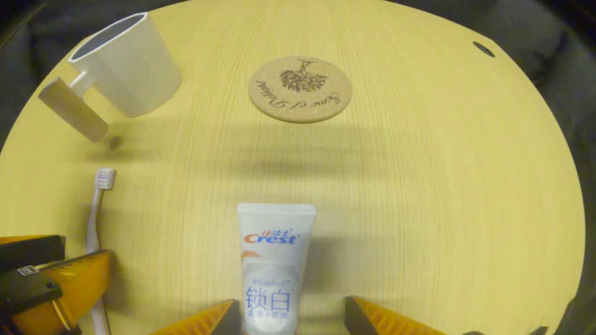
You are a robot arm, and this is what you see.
1. Camera-wise, the round cork coaster at (301, 89) or the toothpaste at (271, 297), which is closer? Answer in a sentence.
The nearer one is the toothpaste.
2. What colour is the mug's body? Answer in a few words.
White or light grey
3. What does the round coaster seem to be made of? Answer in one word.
Cork
4. please estimate depth for the spot at (388, 161)
Report lengths in mm. No need to be exact. Answer in a sentence.
The depth is 172 mm.
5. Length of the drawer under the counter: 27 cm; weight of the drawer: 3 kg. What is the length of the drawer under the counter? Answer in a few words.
27 cm
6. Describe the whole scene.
A light, yellowish tabletop holds a pale mug lying near its edge, a round coaster with a dark printed design, a toothbrush and a tube of Crest toothpaste. Orange and black gripper parts show along the bottom and left of the view.
